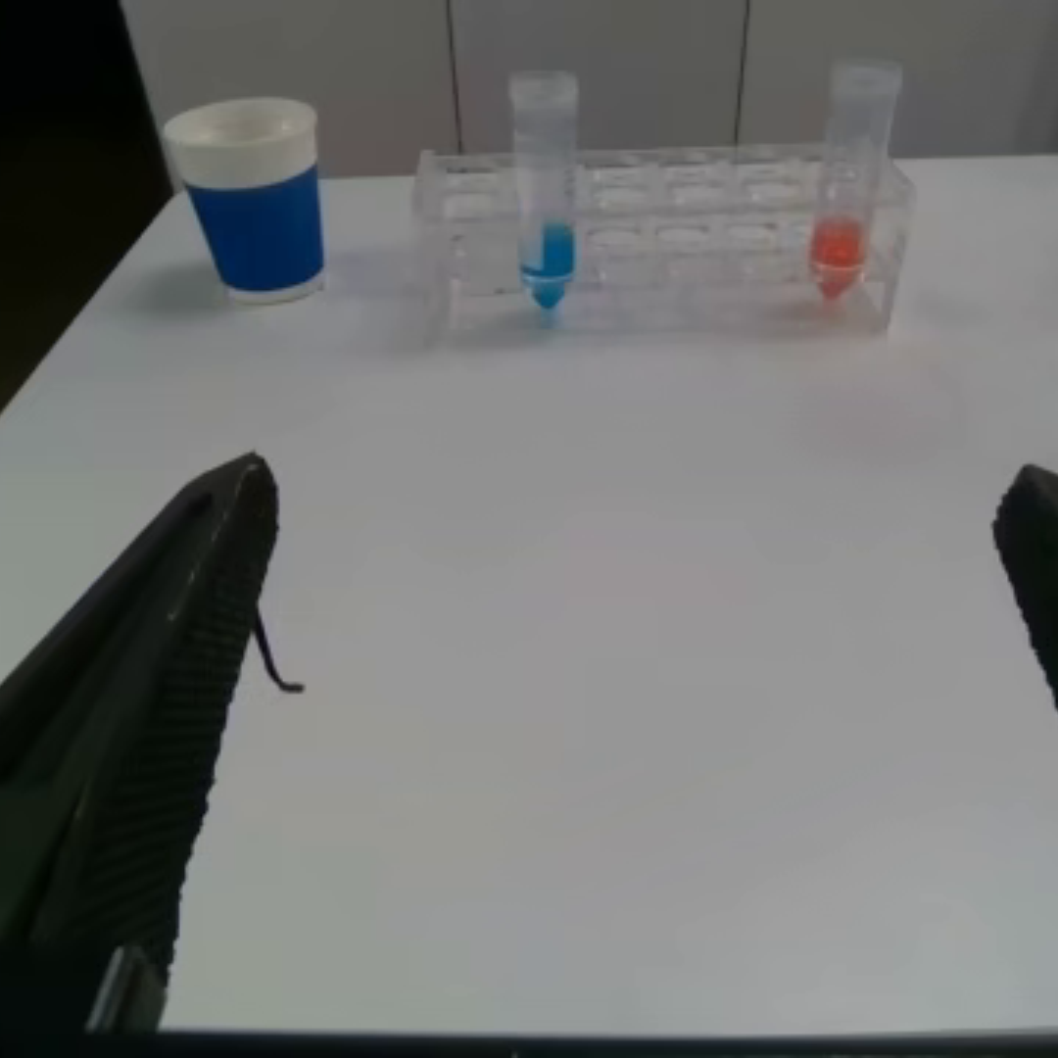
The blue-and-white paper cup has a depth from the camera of 484 mm.
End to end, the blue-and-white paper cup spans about 107 mm.
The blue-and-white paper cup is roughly 61 mm across.
